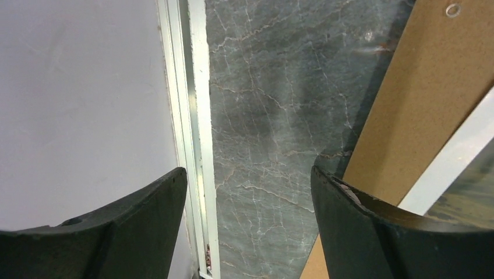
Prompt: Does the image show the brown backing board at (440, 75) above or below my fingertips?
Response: above

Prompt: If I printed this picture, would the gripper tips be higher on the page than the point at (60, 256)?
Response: yes

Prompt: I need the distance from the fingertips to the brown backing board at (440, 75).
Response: 103mm

